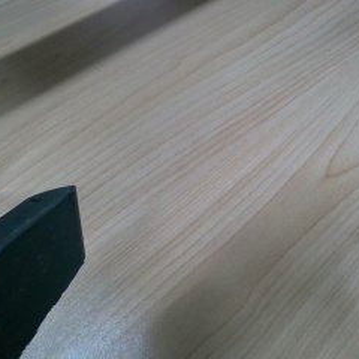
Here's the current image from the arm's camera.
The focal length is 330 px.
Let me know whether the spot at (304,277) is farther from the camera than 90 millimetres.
yep
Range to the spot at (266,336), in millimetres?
approximately 109 millimetres
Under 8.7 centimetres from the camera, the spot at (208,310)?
nope
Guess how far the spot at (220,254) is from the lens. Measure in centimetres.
approximately 13.0 centimetres
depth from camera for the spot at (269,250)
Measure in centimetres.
approximately 12.8 centimetres
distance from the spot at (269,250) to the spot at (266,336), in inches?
approximately 1.3 inches
